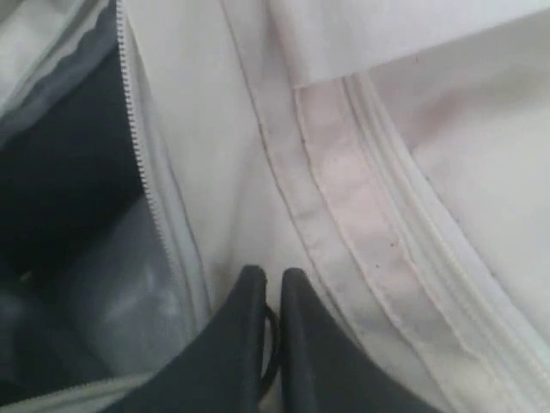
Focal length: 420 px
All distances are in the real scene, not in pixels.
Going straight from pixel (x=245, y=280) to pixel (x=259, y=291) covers 0.007 m.
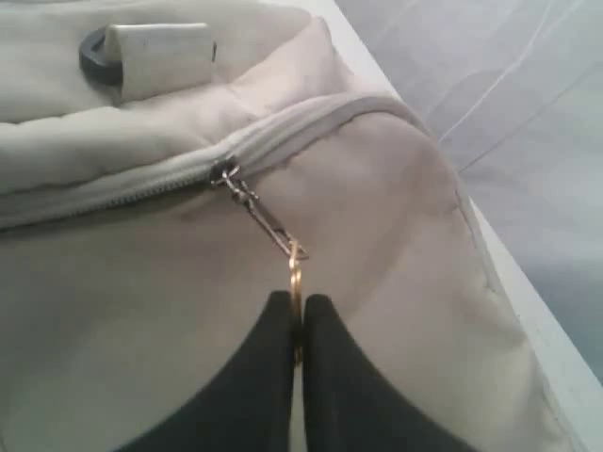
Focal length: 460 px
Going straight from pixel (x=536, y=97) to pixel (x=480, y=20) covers 0.107 m.
